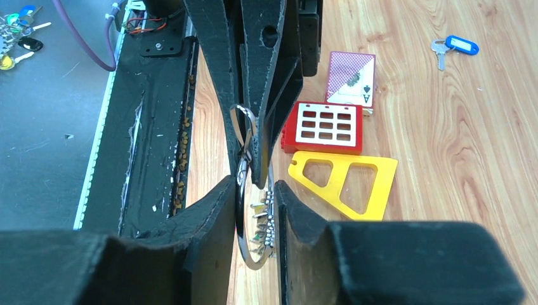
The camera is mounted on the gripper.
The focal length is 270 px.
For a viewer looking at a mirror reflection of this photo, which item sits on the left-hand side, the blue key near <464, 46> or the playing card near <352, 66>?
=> the blue key
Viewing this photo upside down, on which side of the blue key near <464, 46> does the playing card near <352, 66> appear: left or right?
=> right
